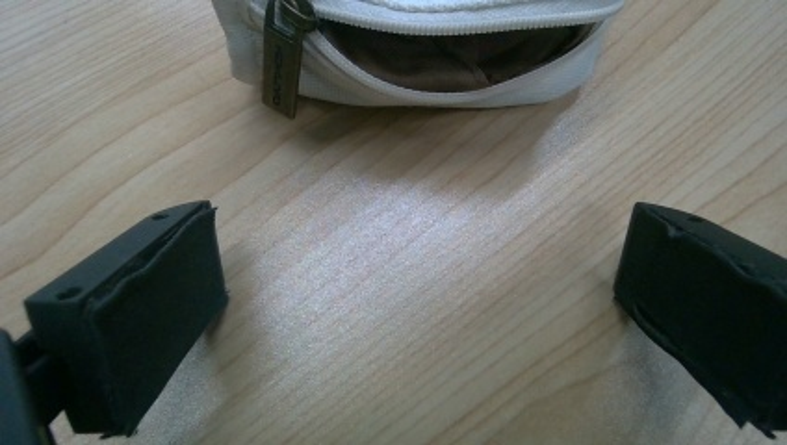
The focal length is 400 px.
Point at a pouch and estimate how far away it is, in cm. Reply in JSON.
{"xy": [372, 52], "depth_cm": 10.8}
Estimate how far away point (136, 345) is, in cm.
6.1
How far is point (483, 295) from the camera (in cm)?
9.7
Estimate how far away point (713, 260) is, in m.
0.064
